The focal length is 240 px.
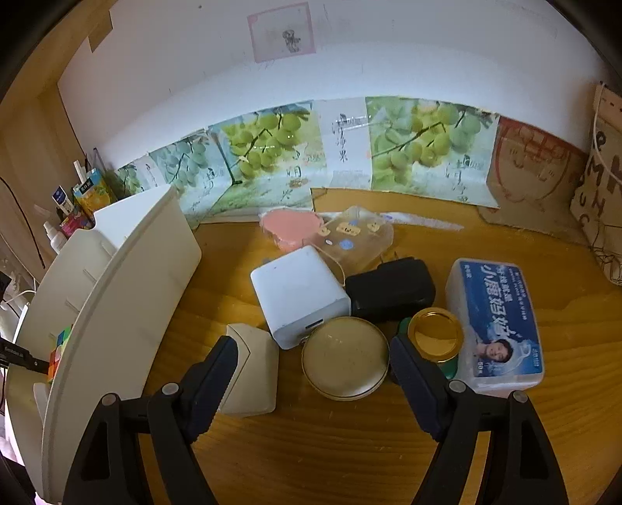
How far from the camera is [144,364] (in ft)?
0.497

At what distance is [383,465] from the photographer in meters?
0.101

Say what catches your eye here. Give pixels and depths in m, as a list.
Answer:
- black adapter (391, 288): 0.149 m
- worktop (350, 458): 0.107 m
- blue-labelled packet (498, 323): 0.107 m
- round beige compact (346, 357): 0.133 m
- white charger block (299, 293): 0.152 m
- gold lid (435, 334): 0.111 m

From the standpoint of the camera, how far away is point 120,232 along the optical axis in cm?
25.2

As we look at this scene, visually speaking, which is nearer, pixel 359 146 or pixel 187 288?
pixel 187 288

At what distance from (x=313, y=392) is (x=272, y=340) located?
0.043 meters

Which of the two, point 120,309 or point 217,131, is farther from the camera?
point 217,131

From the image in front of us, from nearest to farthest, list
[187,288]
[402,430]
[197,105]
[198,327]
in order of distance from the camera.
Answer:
[402,430] < [198,327] < [187,288] < [197,105]

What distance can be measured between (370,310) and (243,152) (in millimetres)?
282

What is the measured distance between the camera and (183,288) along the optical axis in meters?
0.204

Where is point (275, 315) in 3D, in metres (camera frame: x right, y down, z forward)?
(-0.024, 0.026, 0.146)

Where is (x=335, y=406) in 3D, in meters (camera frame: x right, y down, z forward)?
(0.013, 0.080, 0.130)

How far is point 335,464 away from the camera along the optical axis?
0.349 ft

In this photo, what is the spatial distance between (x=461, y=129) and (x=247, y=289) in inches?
11.25

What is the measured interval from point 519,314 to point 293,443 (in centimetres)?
15.9

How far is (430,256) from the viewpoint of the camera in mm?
188

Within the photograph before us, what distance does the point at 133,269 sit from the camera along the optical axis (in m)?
0.144

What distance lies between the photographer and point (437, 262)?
184 millimetres
